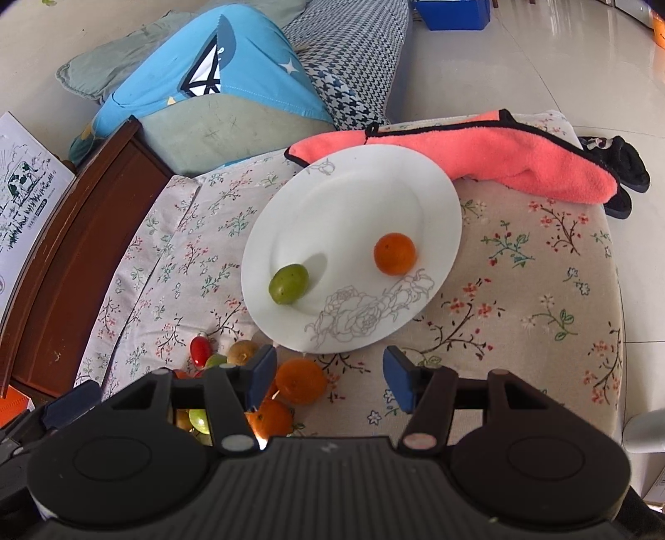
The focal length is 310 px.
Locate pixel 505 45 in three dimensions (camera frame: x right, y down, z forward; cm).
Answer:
(77.4, -102.2, 88.1)

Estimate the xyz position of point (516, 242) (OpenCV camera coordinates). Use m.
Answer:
(0.142, -0.028, 0.200)

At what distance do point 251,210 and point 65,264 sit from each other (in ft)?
0.965

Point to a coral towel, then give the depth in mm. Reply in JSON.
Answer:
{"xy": [499, 154], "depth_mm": 207}

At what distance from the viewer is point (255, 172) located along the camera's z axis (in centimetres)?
41.7

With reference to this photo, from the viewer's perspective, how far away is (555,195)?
0.192 meters

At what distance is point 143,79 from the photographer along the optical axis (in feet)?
1.084

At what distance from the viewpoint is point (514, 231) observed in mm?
205

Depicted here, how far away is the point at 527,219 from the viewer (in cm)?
20.5

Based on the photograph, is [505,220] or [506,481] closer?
[506,481]

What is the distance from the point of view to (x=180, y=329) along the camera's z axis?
0.309m

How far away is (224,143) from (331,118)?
0.561 feet

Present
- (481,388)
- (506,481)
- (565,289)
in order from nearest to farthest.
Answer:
(506,481), (481,388), (565,289)

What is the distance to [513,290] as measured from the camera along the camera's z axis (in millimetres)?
186

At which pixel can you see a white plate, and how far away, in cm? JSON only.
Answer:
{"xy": [374, 195], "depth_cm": 26.7}

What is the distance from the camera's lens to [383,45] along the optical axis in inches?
26.50

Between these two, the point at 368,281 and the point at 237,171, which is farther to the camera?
the point at 237,171

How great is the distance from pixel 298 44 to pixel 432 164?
574 mm

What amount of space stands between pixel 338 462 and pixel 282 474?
11mm
